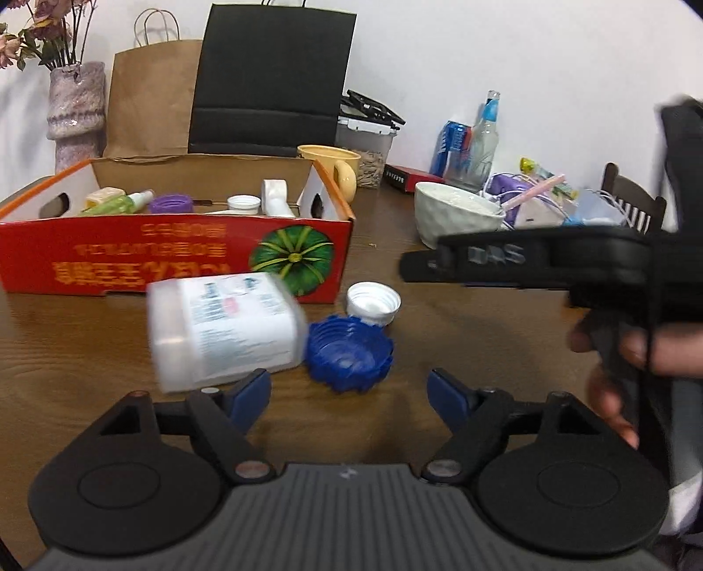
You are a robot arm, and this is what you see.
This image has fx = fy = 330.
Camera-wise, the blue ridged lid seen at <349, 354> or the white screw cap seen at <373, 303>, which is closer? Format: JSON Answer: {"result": "blue ridged lid"}
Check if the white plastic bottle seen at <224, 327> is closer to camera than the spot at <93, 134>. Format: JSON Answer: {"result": true}
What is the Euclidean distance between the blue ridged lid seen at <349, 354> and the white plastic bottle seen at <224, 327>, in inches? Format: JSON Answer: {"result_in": 2.8}
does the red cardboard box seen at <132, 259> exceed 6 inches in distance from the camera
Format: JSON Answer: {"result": true}
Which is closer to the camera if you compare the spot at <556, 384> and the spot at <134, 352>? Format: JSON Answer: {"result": "spot at <134, 352>"}
